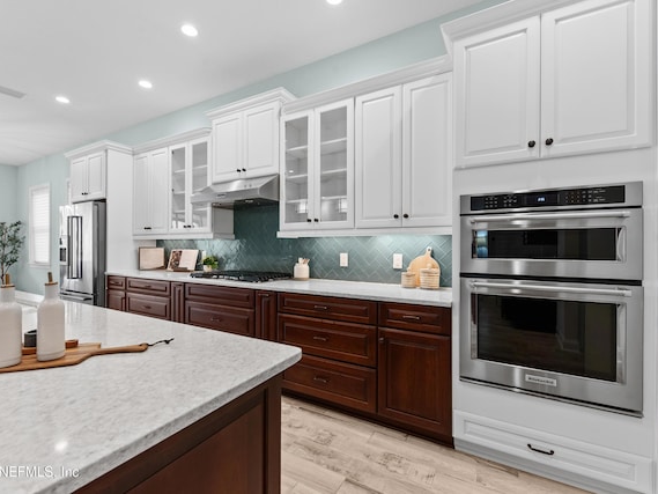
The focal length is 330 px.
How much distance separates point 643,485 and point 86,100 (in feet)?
19.3

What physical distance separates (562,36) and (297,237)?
93.1 inches

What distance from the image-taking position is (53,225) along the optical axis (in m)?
6.02

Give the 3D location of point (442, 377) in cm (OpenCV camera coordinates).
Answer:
(69, 80, 205)

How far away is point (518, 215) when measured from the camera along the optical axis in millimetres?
1846

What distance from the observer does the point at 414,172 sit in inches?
96.2

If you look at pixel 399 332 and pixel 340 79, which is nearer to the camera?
pixel 399 332

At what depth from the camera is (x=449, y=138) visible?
2310mm

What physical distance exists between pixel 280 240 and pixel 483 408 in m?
2.31

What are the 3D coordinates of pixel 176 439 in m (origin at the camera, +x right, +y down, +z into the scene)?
(-0.31, 0.39, 0.68)

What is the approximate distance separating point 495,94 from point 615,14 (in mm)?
594

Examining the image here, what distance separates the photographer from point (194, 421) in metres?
0.70

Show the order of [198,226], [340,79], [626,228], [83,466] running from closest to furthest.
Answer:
[83,466]
[626,228]
[340,79]
[198,226]

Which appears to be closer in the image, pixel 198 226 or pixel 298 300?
pixel 298 300

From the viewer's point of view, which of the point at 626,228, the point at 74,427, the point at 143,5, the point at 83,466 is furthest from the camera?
the point at 143,5

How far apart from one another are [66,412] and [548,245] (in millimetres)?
2076

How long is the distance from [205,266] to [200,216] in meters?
0.60

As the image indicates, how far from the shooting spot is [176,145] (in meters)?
3.90

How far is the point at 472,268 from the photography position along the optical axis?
1.98 m

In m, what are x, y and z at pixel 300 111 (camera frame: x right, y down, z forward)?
(-0.26, -1.21, 2.97)

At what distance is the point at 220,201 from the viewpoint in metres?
3.25

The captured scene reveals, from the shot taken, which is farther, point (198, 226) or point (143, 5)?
point (198, 226)

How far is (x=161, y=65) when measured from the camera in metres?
3.30
